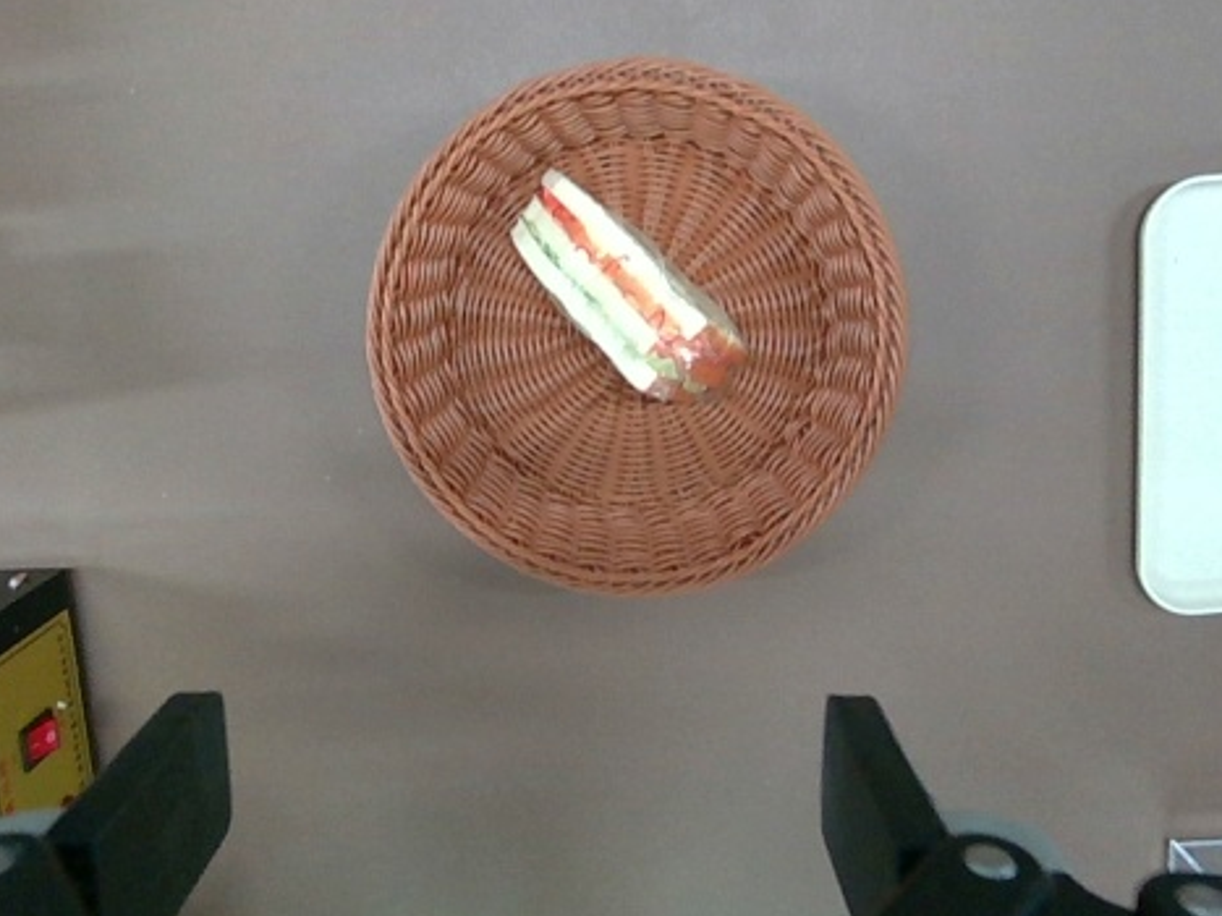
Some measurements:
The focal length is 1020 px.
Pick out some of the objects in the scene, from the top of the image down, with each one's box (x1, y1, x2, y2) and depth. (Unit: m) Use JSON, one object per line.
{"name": "brown wicker basket", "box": [369, 58, 905, 594], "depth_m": 0.605}
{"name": "wrapped sandwich", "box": [510, 170, 746, 400], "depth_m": 0.485}

